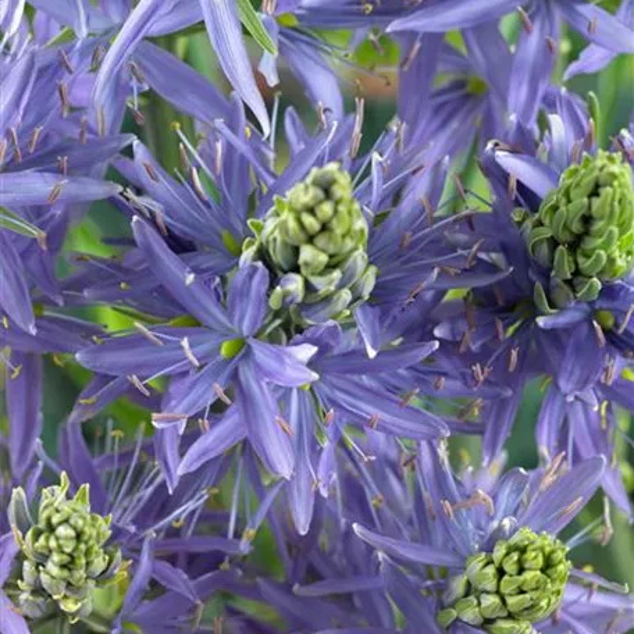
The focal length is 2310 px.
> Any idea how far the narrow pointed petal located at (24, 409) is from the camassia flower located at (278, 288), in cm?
~10.1 cm
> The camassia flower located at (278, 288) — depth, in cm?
51.7 cm.
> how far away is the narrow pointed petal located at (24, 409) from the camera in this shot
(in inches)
It's roughly 23.1 in from the lens.
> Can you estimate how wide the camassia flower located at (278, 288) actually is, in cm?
Approximately 8.8 cm.
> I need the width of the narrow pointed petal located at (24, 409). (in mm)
8 mm wide.
